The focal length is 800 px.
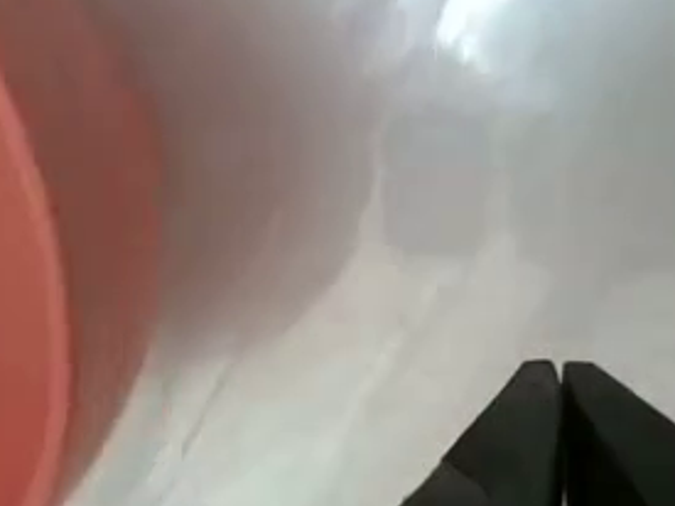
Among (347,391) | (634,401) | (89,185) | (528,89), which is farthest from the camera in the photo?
(347,391)

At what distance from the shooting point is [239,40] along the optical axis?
164 mm

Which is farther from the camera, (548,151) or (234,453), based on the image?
(234,453)

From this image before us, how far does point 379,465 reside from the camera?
0.174m

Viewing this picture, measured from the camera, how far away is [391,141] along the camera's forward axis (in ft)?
0.517

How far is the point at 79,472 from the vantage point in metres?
0.131

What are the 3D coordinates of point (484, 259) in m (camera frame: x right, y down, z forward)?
(0.030, 0.001, 0.156)

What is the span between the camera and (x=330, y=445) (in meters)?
0.177

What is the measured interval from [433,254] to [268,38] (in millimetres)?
53

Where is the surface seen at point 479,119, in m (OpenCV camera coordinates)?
(0.028, -0.026, 0.150)

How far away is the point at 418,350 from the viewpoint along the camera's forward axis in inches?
6.50

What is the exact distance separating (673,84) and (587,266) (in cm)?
3.8

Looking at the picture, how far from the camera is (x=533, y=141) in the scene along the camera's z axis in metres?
0.148

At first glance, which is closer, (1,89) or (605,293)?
(1,89)

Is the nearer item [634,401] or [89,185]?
[634,401]

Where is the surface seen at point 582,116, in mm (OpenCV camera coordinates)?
(46, -26, 144)

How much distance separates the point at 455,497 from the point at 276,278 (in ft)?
0.359

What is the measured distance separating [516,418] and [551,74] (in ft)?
0.269

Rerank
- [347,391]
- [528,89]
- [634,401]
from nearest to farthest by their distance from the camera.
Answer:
[634,401] < [528,89] < [347,391]

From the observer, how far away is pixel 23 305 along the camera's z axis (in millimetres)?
180

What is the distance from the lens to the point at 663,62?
13.6cm

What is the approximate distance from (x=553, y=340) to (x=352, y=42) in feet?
0.231

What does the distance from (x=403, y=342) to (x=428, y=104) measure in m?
0.049
